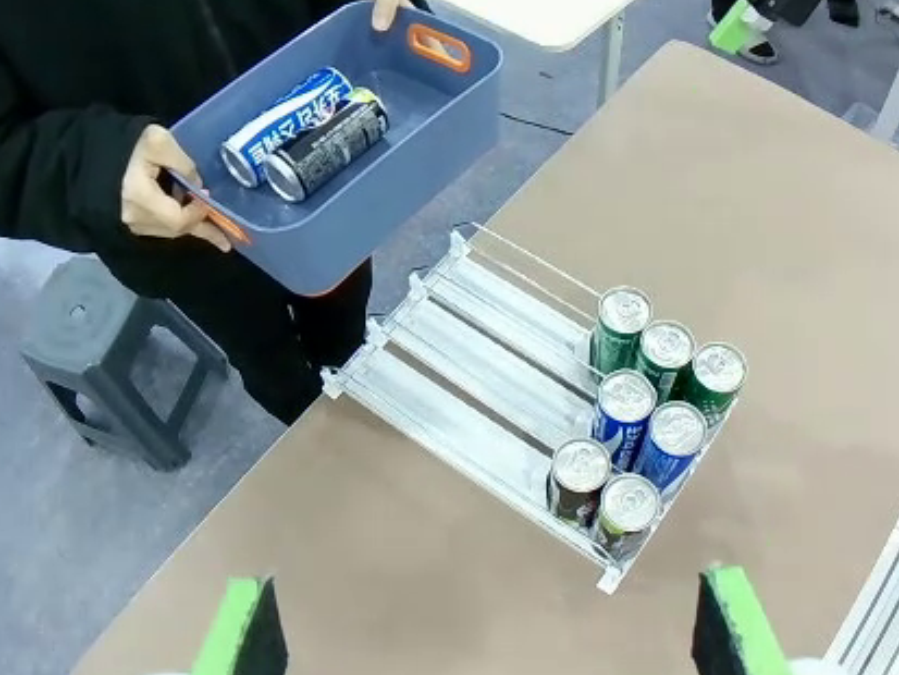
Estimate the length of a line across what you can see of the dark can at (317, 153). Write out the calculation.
True size: about 12.6 cm
Opposite edges: (272, 188), (382, 106)
Apparent size = sqrt((382 - 272)^2 + (188 - 106)^2) = 137 px
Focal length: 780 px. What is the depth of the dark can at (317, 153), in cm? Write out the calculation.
Depth = focal length * true size / apparent size = 780 * 12.6 / 137 = 71.7 cm
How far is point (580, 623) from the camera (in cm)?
72.4
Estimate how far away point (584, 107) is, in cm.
231.4
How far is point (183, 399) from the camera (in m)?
1.764
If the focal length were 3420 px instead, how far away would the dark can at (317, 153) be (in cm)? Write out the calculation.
Depth = focal length * true size / apparent size = 3420 * 12.6 / 137 = 314.5 cm
